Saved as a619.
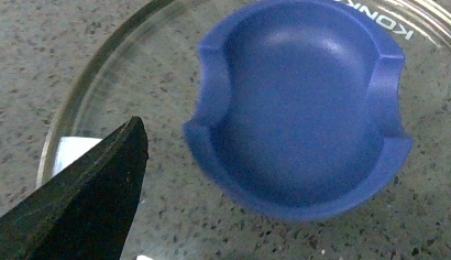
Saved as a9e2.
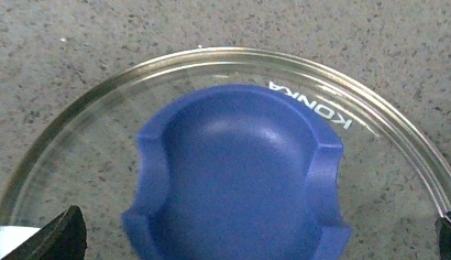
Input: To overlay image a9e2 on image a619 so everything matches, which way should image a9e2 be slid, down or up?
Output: up
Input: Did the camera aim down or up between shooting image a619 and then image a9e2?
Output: up
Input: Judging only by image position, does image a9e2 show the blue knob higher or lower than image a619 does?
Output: lower
